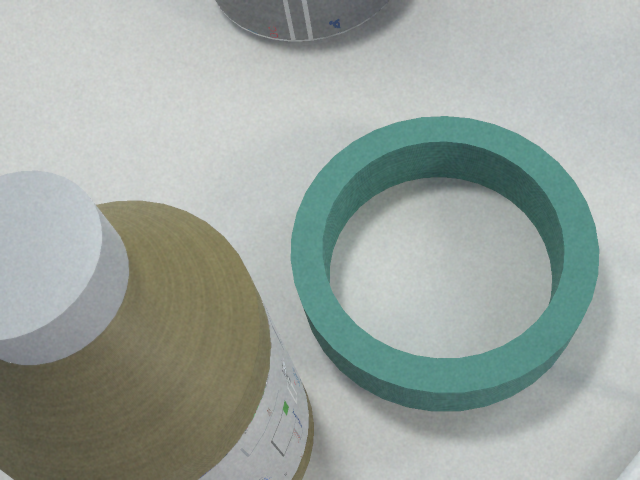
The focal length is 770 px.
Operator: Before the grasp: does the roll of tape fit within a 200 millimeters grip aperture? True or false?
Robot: true
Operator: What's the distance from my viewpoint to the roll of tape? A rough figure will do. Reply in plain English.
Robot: Somewhere near 268 millimeters.
